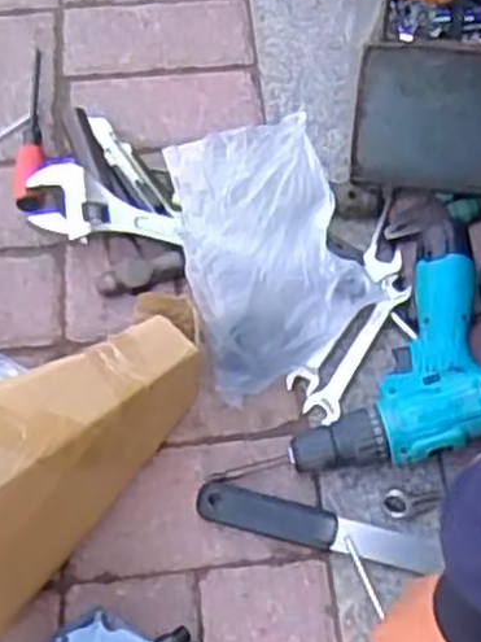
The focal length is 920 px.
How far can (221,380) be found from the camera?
744 mm

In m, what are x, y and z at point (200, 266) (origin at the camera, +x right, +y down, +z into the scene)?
(-0.032, -0.044, 0.733)

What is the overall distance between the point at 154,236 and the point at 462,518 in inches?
16.46

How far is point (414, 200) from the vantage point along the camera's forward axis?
2.768 feet

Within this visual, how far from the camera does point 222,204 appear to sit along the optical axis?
0.709m

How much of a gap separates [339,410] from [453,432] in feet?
0.329

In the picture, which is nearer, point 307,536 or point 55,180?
point 307,536

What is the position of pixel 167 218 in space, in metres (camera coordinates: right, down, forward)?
(-0.064, -0.092, 0.820)

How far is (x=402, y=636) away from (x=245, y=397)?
25.6 centimetres

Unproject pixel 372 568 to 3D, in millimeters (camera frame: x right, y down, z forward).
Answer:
(101, 188, 709)

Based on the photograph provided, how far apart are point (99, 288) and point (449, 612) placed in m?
0.411

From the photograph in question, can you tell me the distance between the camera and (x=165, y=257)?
2.672 feet

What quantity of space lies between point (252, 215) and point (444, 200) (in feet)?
0.733

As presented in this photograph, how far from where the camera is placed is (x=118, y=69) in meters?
0.930

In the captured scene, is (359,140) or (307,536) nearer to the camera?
(307,536)

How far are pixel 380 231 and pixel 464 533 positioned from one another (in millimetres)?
395

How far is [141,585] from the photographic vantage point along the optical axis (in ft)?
2.306

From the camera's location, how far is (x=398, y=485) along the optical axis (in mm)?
739

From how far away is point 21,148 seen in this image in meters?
0.859

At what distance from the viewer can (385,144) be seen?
79.6 centimetres
